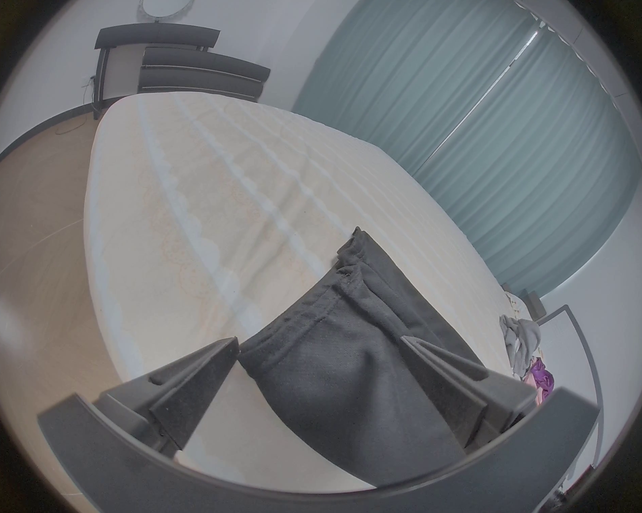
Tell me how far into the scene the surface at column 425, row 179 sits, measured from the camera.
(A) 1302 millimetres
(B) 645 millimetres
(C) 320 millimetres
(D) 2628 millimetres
A
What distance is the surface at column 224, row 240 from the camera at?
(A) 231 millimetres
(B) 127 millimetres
B
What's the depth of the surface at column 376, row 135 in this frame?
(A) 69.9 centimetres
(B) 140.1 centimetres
B
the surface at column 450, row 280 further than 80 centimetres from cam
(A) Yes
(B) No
B
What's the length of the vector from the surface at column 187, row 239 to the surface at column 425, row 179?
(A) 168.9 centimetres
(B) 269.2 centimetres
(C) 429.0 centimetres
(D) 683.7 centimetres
A
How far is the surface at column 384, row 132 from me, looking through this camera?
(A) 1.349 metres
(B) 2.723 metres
A
